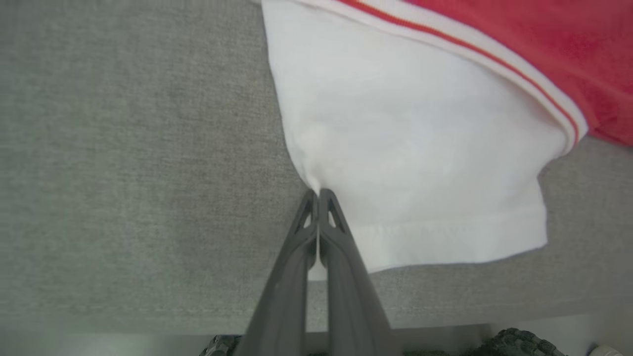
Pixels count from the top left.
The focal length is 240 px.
Does the gap between the lens and the spot at (408, 174) exceed 7.4 cm? Reply YES or NO.
YES

For my depth test, please say which of the spot at (100, 291) and the spot at (565, 38) is the farther object. Answer in a sentence.
The spot at (565, 38) is further away.

Give me the range from the camera to the spot at (195, 111). Tell me briefly.
Roughly 8.8 cm.

